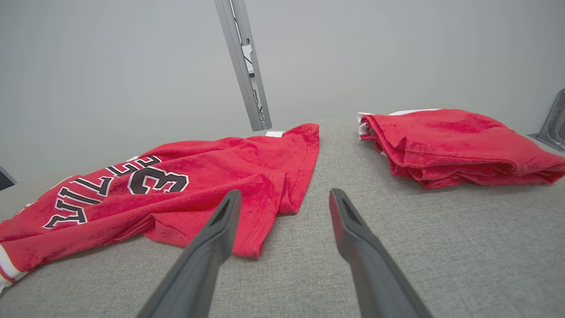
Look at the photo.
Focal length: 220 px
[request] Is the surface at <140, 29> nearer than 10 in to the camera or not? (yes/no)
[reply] No
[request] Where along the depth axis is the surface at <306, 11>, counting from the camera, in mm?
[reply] 550 mm
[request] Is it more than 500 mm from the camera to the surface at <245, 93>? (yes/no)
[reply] Yes
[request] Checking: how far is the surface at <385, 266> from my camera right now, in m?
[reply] 0.07 m
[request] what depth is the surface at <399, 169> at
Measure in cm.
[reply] 22 cm
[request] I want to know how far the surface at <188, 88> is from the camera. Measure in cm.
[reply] 65 cm
